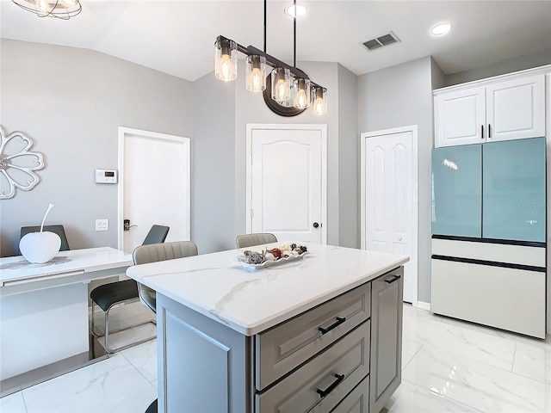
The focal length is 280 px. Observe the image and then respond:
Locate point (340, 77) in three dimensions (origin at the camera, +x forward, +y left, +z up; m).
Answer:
(3.38, -0.77, 1.53)

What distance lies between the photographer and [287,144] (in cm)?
335

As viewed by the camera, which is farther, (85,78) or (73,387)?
(85,78)

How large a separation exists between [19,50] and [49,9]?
0.93 metres

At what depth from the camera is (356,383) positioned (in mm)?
1351

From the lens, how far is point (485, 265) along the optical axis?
2779mm

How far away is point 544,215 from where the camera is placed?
2.48 m

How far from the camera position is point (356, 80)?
12.2ft

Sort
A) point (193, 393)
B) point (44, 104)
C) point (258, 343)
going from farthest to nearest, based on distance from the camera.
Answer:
point (44, 104) → point (193, 393) → point (258, 343)

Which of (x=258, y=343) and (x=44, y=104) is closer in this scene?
(x=258, y=343)

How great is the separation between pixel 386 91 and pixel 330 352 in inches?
128

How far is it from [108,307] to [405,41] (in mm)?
3646

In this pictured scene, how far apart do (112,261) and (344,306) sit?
1853 mm

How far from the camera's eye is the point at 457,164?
9.45 ft

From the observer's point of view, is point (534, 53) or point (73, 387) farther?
point (534, 53)

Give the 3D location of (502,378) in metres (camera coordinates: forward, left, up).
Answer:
(2.03, -1.61, -1.22)

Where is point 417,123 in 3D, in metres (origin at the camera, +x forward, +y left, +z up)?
(3.24, -1.62, 0.94)

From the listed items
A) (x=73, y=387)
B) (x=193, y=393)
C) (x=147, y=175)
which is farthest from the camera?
(x=147, y=175)

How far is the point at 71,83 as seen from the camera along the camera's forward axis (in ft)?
9.52

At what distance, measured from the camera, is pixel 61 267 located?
203cm

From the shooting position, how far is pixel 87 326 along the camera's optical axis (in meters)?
2.26

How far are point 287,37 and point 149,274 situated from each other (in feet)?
8.34

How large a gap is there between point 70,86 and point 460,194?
4.10 metres
